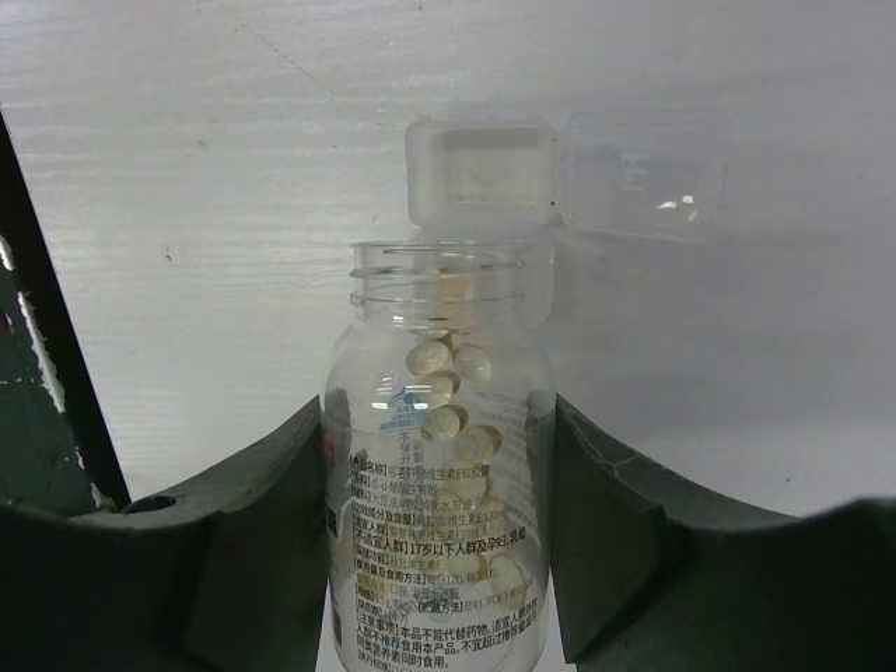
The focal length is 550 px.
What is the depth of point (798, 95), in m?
0.146
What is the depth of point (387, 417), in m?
0.101
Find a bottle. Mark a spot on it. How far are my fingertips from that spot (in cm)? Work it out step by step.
Where the fingertips would meet: pixel (441, 399), depth ~ 14.9 cm
Bottle: pixel (440, 398), depth ~ 10.1 cm
Forward = object depth - fingertip depth = 10.1 - 14.9 = -4.8 cm
Right of the fingertips ~ 0.0 cm
Down from the fingertips ~ -0.6 cm
Straight-line distance = sqrt(forward**2 + right**2 + down**2) = sqrt((-4.8)**2 + 0.0**2 + (-0.6)**2) = 4.8 cm
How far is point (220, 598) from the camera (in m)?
0.065
